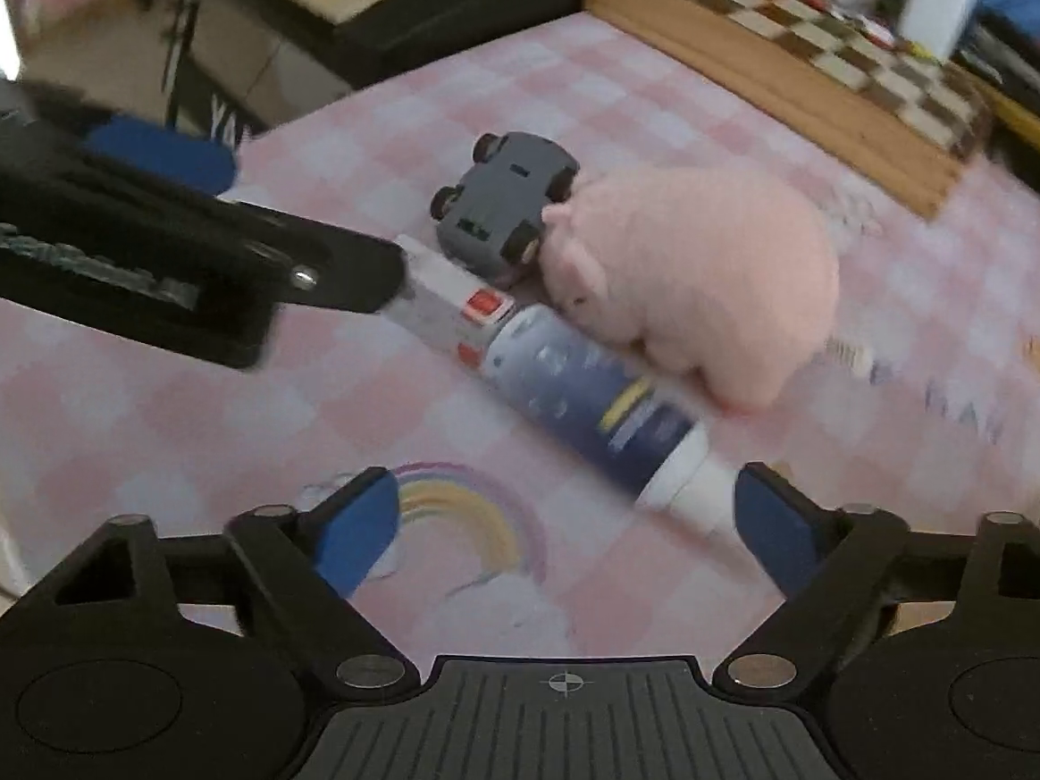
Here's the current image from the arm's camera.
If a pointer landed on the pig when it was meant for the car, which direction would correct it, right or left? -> left
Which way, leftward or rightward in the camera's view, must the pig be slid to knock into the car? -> leftward
